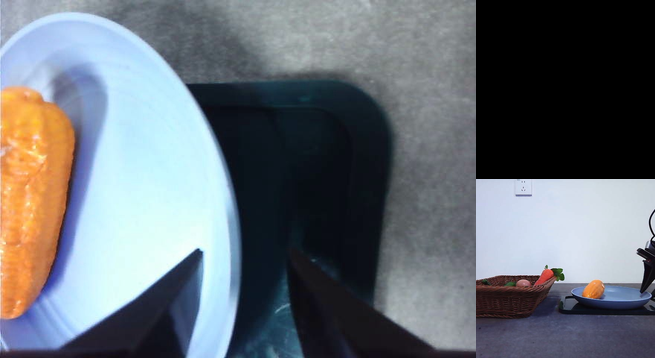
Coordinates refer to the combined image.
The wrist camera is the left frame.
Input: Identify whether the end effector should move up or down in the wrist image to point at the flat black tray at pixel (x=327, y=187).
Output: Up, in the camera frame.
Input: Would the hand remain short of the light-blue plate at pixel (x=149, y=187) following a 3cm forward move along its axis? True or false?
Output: True.
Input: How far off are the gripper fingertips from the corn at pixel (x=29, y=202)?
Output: Estimated at 11.5cm.
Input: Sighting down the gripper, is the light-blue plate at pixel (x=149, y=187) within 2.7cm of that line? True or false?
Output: False.
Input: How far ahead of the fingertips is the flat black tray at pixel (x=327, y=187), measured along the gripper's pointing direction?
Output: About 1.1cm along the axis.
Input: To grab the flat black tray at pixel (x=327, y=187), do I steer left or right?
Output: Right, no doubt.
